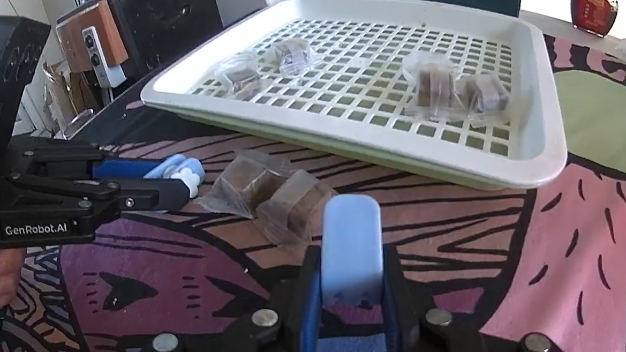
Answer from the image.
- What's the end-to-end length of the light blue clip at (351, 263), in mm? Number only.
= 39
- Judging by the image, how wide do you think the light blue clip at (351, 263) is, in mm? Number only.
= 20
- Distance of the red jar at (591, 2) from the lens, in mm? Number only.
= 348
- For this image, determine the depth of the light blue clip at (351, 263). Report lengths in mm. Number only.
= 105
